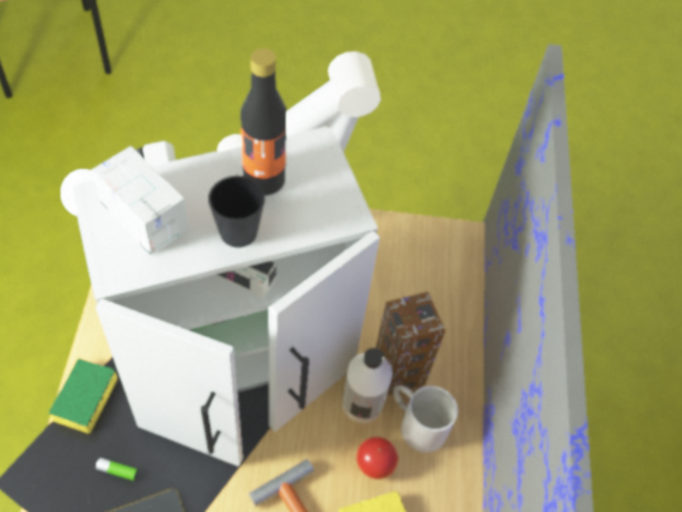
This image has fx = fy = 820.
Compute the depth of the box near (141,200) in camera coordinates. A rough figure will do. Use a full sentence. Along the camera's viewing axis, the box near (141,200) is 104 cm out.
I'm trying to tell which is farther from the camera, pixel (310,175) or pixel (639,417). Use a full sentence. Ranking pixel (310,175) and pixel (639,417) by depth, the farther comes out as pixel (639,417).
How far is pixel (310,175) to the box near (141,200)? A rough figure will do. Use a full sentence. Pixel (310,175) and the box near (141,200) sit about 25 cm from each other.
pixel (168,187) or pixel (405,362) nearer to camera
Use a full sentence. For pixel (168,187) versus pixel (405,362), closer to the camera is pixel (168,187).
